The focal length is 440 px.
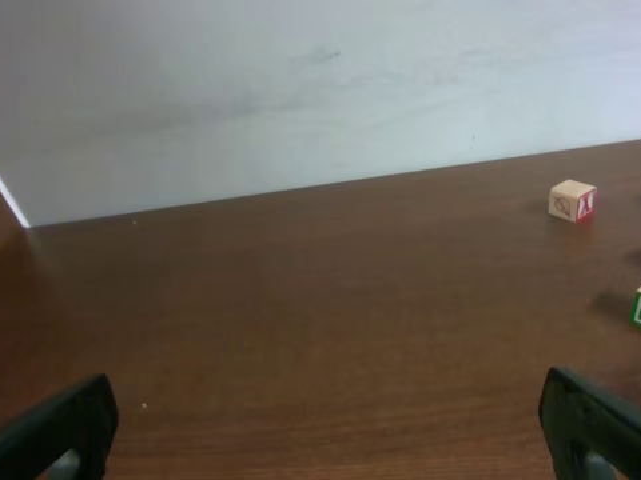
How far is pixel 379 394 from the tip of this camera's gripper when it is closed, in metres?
0.219

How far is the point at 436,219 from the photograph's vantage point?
1.608 feet

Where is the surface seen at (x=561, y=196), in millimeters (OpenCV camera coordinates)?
(245, -44, 432)

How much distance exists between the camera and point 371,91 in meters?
0.568

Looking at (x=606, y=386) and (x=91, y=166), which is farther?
(x=91, y=166)

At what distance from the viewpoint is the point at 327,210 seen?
56.2 cm

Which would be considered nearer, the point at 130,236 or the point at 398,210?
the point at 398,210

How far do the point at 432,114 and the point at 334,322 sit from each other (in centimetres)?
34.4

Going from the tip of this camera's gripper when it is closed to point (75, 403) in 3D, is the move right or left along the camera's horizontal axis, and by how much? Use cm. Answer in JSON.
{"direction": "left", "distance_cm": 4.8}

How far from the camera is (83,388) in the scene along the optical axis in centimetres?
8.6

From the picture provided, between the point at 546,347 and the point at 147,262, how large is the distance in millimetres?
438

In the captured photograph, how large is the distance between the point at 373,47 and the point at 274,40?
125 mm

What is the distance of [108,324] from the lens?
0.431 metres

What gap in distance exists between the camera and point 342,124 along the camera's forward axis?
59.2 centimetres

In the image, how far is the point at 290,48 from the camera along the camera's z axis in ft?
1.804

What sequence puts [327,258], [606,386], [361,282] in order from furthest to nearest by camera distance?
[327,258]
[361,282]
[606,386]

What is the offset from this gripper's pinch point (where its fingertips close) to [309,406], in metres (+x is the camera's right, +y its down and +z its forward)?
(-0.009, 0.082, 0.206)

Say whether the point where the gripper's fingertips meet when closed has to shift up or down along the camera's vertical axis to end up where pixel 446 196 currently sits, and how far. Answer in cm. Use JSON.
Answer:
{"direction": "up", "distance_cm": 8.7}

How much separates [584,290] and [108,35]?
2.012 ft

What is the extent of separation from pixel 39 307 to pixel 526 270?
0.510 meters

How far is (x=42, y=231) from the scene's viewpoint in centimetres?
68.4

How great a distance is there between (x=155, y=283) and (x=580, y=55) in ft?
1.902

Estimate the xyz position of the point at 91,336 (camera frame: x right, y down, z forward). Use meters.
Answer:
(-0.220, 0.093, 0.420)

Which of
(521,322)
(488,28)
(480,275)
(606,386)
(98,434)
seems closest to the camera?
(98,434)

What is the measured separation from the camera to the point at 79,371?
14.89 inches

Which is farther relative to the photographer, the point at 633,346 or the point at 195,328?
the point at 195,328

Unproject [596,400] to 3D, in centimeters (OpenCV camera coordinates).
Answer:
(4.9, 2.9, 7.6)
